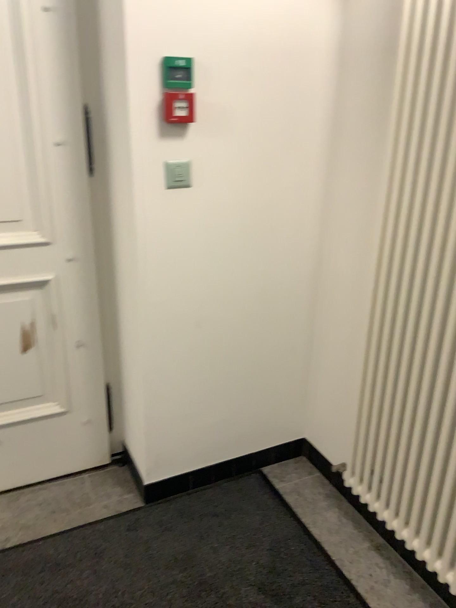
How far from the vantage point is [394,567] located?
174 cm

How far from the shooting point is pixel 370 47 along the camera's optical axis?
161 cm

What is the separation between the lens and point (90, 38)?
5.58ft

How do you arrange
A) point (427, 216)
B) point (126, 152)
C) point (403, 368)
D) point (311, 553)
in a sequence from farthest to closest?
point (311, 553), point (126, 152), point (403, 368), point (427, 216)

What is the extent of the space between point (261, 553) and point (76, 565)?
64cm

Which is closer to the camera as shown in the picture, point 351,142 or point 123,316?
point 351,142

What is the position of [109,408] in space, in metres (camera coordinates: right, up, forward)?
(-0.52, -0.49, 2.22)

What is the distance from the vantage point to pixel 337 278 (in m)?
1.95

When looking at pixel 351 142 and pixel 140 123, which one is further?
pixel 351 142

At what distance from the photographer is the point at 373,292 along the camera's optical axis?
1641 mm

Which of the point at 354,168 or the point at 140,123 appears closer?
the point at 140,123

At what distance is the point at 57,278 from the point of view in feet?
6.19

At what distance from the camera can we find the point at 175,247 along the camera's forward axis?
1754 millimetres

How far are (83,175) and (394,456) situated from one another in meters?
1.43

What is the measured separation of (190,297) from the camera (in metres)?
1.84

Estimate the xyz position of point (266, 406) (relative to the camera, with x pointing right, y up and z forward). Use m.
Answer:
(0.17, -0.47, 2.17)

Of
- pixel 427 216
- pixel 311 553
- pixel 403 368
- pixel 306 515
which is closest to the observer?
pixel 427 216

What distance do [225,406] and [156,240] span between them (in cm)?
77

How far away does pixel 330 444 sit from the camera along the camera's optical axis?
2117 millimetres

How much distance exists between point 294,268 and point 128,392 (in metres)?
0.83

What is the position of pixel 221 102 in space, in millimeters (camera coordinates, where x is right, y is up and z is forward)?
(-20, 638, 1658)

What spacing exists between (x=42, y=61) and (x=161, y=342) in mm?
1013

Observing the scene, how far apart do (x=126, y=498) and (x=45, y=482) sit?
1.21 ft
